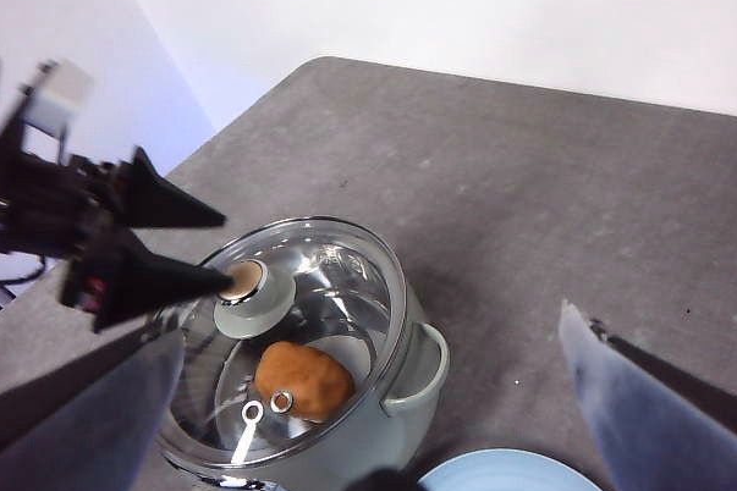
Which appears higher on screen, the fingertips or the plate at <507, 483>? The fingertips.
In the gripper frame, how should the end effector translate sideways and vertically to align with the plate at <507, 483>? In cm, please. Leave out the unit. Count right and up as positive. (10.3, -27.7)
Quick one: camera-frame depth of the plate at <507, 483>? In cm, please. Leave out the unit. 43.6
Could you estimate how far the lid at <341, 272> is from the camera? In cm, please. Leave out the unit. 53.6
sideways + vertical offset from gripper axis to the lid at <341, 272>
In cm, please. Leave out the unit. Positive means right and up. (-3.4, -16.8)
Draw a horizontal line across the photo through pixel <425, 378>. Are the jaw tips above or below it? Above.
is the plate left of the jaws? Nope.
